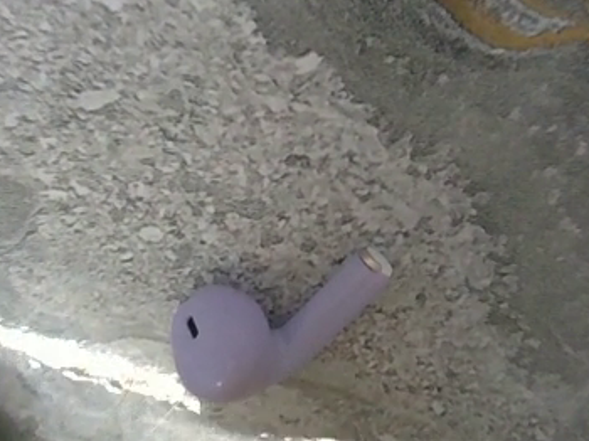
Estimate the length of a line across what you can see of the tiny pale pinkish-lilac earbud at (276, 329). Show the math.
True size ≈ 2.9 cm
Edges: (173, 354), (365, 308)
Apparent size = √((365 − 173)² + (354 − 308)²) = 197 px
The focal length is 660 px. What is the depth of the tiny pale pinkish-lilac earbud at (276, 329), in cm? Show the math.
Distance = focal length × true size ÷ apparent size = 660 × 2.9 ÷ 197 = 9.7 cm
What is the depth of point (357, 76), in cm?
8.7
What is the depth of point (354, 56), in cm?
8.6
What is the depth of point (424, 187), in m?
0.090
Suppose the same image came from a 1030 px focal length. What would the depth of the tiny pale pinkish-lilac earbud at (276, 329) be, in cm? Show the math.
Distance = focal length × true size ÷ apparent size = 1030 × 2.9 ÷ 197 = 15.2 cm
